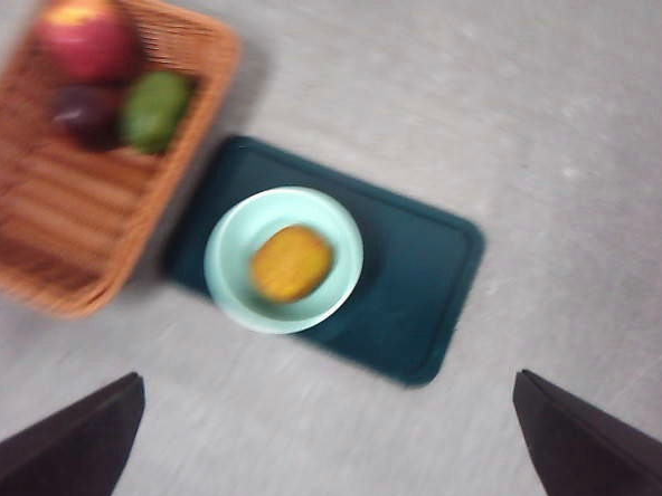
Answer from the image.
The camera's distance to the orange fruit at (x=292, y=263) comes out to 0.414 m.
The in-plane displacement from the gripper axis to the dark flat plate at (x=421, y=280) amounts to 0.082 m right and 0.104 m down.
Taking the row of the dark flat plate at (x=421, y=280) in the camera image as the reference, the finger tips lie below it.
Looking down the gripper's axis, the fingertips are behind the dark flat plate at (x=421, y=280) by 0.312 m.
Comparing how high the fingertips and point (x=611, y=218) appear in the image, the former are lower.
